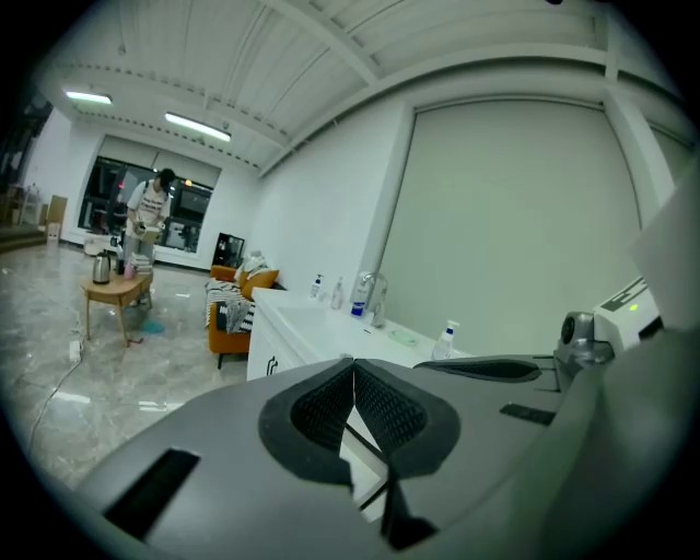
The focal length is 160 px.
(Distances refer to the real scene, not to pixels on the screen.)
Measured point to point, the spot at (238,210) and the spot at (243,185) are 0.66 m apart.
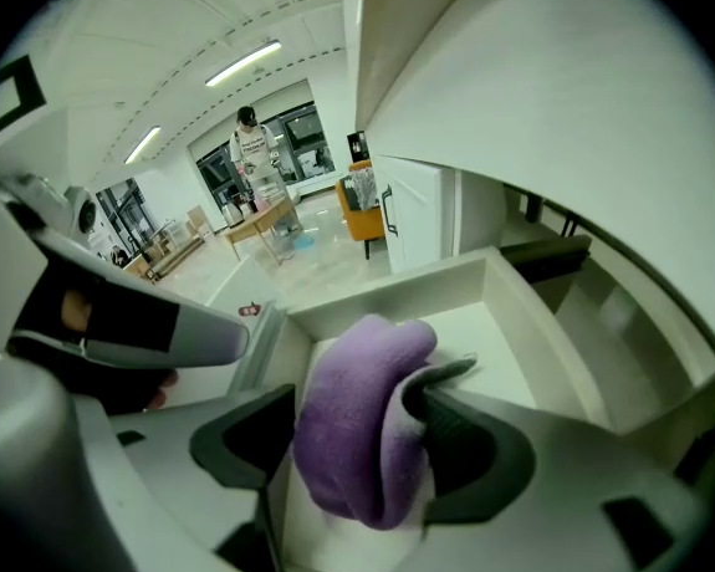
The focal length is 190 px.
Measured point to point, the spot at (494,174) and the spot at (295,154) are 4.83 m apart.
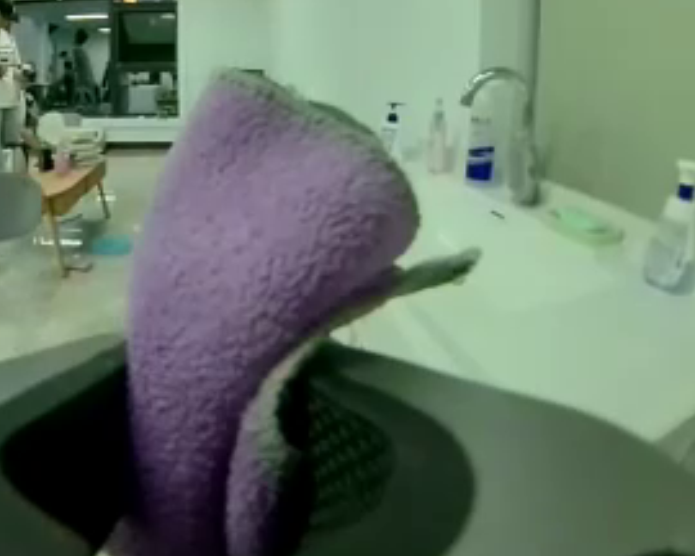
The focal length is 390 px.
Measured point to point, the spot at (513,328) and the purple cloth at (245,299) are 0.41 m apart.
